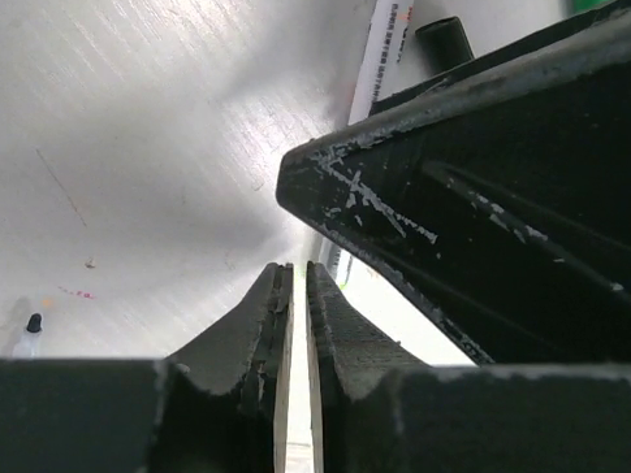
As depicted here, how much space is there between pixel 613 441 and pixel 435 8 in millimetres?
136

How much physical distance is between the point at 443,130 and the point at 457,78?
0.04 meters

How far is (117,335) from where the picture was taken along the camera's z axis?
155 mm

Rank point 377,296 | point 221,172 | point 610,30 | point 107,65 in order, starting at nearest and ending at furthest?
point 610,30 < point 107,65 < point 221,172 < point 377,296

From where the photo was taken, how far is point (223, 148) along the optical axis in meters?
0.14

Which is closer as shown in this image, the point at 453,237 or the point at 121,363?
the point at 121,363

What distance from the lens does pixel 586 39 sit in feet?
0.21

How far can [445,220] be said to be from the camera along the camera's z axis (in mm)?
87

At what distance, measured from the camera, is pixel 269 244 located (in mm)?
160

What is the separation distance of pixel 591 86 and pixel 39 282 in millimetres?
137

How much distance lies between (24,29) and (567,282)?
12.1 cm

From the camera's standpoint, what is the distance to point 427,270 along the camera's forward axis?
9.4 cm

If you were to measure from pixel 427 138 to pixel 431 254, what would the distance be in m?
0.02

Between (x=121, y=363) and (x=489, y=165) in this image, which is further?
(x=489, y=165)

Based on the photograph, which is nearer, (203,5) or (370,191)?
(370,191)

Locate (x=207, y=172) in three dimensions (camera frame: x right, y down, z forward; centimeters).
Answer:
(-3.0, -1.8, 14.1)

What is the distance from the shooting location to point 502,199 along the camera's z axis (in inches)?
3.13

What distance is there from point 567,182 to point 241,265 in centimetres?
10.6

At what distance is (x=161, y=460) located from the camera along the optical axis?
1.43 inches

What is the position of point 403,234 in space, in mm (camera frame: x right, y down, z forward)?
(16, 0, 94)

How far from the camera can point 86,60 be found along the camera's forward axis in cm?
11.8

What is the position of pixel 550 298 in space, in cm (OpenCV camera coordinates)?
(3.7, 1.0, 8.1)

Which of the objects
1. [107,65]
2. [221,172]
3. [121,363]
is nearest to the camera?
[121,363]
